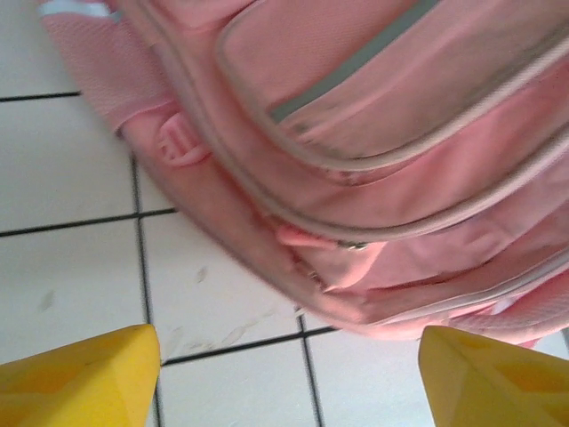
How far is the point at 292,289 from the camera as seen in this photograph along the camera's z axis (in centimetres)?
19.4

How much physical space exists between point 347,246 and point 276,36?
0.408ft

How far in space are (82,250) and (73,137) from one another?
0.08 metres

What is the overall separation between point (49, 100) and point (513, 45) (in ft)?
0.95

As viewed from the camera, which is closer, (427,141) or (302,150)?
(427,141)

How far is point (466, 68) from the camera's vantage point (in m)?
0.15

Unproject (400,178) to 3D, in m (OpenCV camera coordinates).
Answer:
(0.056, -0.018, 0.167)

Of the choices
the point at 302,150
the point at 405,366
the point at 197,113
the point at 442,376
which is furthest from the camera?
the point at 405,366

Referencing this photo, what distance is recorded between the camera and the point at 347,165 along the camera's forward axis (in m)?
0.17

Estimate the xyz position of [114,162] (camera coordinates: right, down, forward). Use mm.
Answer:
(-121, -38, 251)

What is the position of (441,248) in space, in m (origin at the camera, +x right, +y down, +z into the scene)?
(0.090, 0.019, 0.200)

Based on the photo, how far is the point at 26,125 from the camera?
0.817ft

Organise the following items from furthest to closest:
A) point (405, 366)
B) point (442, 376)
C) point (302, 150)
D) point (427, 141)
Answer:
point (405, 366), point (302, 150), point (427, 141), point (442, 376)

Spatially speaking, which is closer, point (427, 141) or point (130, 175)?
point (427, 141)

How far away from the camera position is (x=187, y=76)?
198 millimetres

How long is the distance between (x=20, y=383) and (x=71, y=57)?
0.742 ft

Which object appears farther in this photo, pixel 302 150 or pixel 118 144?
pixel 118 144

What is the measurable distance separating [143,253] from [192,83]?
11.7 cm

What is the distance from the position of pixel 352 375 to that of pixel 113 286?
0.560 ft

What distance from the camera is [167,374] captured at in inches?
8.77

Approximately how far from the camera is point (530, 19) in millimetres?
142

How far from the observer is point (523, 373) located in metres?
0.06

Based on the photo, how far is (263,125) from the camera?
0.611 feet
